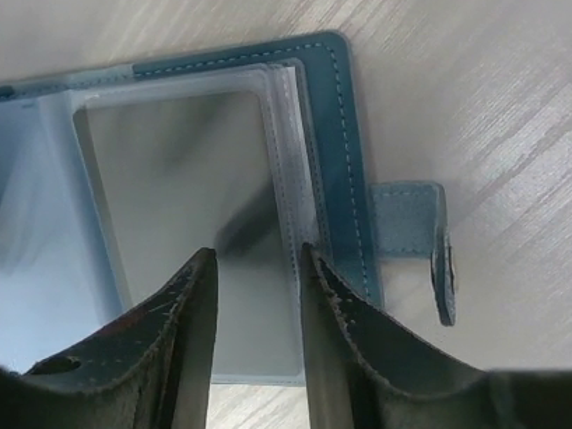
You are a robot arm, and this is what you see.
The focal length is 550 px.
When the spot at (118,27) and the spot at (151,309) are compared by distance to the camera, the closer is the spot at (151,309).
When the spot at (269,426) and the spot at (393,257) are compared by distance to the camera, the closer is the spot at (393,257).
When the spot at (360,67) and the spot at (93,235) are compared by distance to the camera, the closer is the spot at (360,67).
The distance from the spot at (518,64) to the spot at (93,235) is 127 mm.
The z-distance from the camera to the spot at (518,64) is 126 mm.
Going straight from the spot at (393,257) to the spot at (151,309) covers 75 mm.
